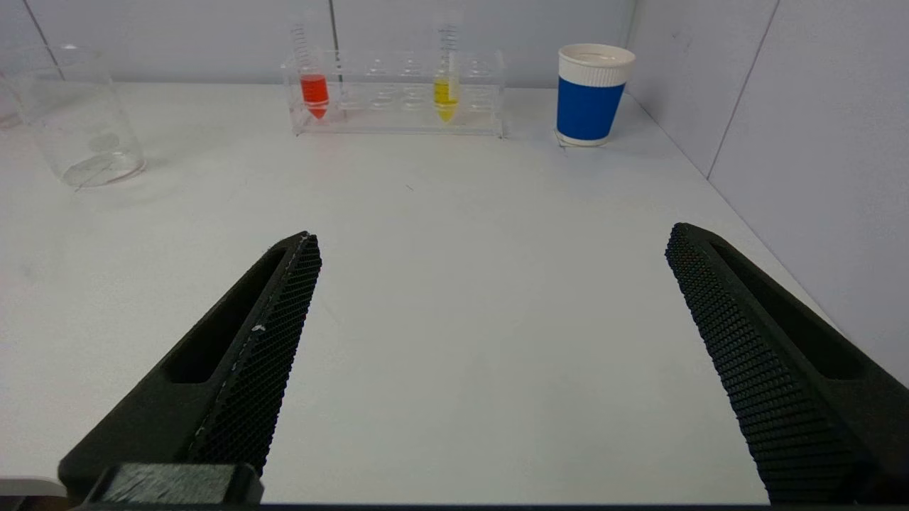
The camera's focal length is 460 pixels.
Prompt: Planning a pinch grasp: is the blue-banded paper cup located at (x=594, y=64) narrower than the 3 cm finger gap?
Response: No

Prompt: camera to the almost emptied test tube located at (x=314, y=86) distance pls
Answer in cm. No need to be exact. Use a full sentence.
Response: The range from the camera to the almost emptied test tube located at (x=314, y=86) is 50 cm.

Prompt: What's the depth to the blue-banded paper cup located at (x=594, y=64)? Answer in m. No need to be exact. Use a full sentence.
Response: The depth of the blue-banded paper cup located at (x=594, y=64) is 0.45 m.

